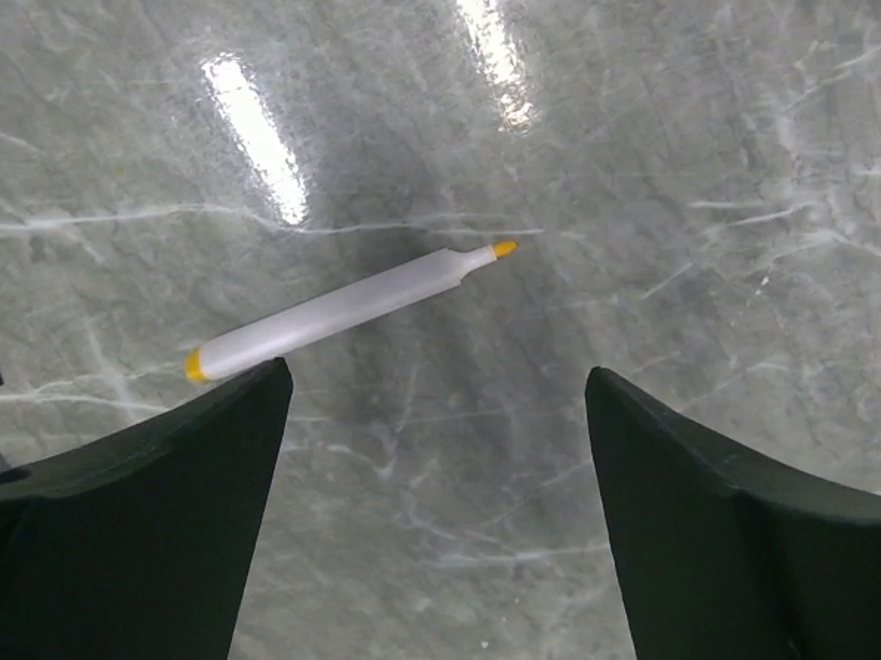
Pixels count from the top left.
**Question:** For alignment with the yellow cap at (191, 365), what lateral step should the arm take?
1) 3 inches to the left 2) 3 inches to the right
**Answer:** 1

